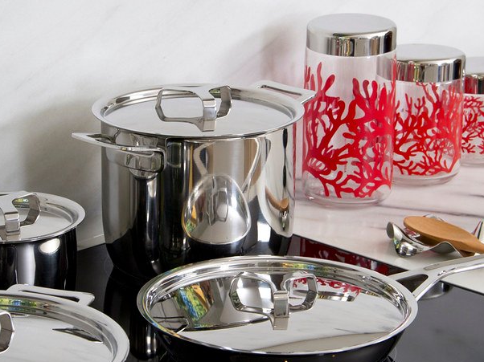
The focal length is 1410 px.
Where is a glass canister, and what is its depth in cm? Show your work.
Position in the image: (349, 109)
Edge pixels: (346, 205), (352, 14)
Size in the image = √((352 − 346)² + (205 − 14)²) = 191 px
True size ≈ 22.2 cm
Depth = focal length × true size / size in the image = 1410 × 22.2 / 191 = 163.9 cm
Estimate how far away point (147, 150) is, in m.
1.366
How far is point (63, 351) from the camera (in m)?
1.153
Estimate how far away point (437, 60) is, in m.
1.689
